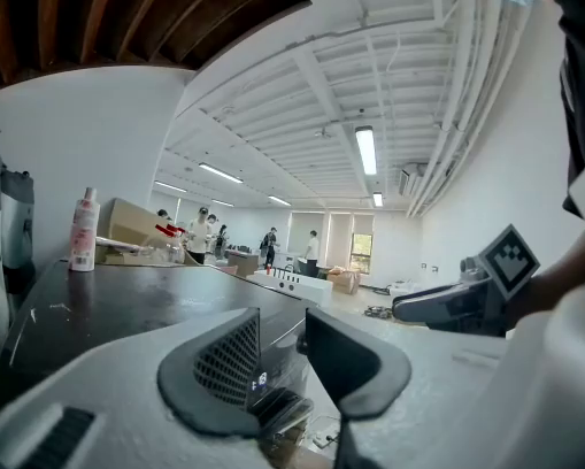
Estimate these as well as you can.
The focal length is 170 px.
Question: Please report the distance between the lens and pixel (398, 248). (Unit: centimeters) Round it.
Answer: Looking through the camera, pixel (398, 248) is about 459 cm away.

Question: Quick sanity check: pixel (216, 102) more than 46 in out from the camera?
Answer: yes

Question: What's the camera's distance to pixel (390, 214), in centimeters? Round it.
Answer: Pixel (390, 214) has a depth from the camera of 473 cm.

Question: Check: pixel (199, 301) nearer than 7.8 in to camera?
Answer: no

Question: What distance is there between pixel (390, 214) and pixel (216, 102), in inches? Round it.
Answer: Straight-line distance, pixel (390, 214) to pixel (216, 102): 196 in.

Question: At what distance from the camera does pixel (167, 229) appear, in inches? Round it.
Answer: Looking through the camera, pixel (167, 229) is about 32 in away.

